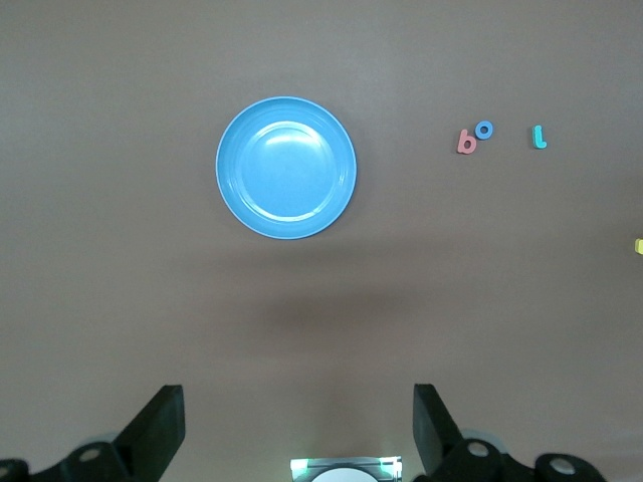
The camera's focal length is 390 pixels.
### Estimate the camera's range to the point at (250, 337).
24.8 in

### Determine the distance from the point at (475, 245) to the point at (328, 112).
11.6 in

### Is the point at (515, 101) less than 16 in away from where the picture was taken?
no

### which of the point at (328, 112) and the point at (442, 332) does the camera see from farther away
the point at (442, 332)

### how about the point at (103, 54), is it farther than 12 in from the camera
yes

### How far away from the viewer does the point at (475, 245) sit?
23.3 in

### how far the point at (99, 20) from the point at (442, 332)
26.6 in

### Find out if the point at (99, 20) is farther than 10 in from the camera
yes

